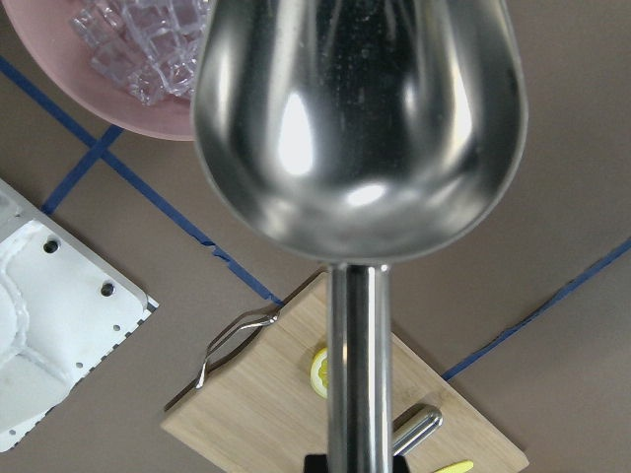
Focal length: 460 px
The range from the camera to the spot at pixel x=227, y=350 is 0.45 m.
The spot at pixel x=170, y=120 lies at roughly 0.30 m from the camera.
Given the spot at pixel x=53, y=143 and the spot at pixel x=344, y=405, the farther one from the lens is the spot at pixel x=53, y=143.
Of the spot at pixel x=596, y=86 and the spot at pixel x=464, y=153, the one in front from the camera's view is the spot at pixel x=464, y=153.
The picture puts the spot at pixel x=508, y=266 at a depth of 0.43 m.
